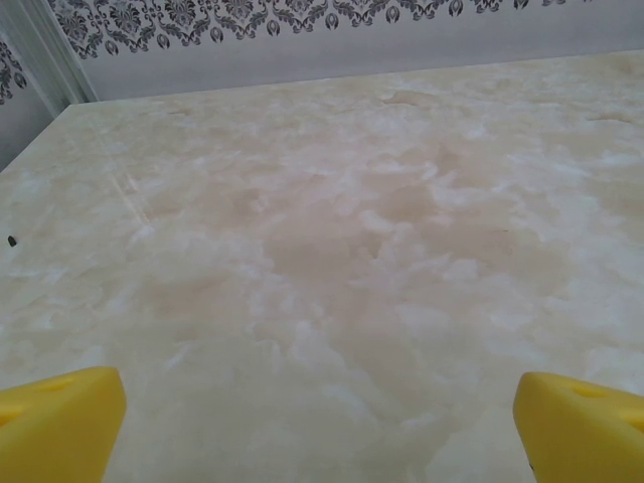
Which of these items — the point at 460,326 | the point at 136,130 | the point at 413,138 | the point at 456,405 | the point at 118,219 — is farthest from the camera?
the point at 136,130

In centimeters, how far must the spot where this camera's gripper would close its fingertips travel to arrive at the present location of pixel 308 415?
8.9

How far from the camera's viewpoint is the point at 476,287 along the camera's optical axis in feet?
0.68

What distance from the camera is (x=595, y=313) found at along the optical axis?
18.9 centimetres

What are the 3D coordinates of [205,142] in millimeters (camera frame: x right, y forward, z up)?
(-98, 352, 91)

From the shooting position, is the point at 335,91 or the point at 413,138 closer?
the point at 413,138

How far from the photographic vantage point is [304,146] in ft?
1.07

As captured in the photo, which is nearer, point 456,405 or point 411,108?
point 456,405

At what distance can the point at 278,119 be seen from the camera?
0.37 meters

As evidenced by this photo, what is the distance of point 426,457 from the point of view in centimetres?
15.6

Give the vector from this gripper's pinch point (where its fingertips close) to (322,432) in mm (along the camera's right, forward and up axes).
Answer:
(2, 74, -45)

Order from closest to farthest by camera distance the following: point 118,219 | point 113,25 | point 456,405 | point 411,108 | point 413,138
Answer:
point 456,405, point 118,219, point 413,138, point 411,108, point 113,25

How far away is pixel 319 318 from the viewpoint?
207 mm

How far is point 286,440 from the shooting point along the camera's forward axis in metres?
0.17

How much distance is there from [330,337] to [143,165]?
0.24m

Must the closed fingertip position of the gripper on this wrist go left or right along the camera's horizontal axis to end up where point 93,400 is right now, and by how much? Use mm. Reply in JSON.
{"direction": "left", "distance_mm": 48}

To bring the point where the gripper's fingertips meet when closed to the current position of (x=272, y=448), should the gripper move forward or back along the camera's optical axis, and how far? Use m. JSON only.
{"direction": "forward", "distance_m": 0.072}

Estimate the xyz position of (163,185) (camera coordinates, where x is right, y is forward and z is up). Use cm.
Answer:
(-12.0, 31.3, 4.7)

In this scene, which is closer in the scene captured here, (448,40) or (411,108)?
(411,108)

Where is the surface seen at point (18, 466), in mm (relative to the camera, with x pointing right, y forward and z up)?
(-48, 63, -36)

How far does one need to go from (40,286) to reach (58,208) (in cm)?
8.4

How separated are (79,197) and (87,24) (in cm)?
28.2

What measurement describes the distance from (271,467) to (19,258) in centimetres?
23.3

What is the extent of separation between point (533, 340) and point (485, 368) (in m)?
0.03

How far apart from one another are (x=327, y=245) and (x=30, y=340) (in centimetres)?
17.8

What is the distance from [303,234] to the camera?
0.25m

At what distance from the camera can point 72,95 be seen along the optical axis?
489 mm
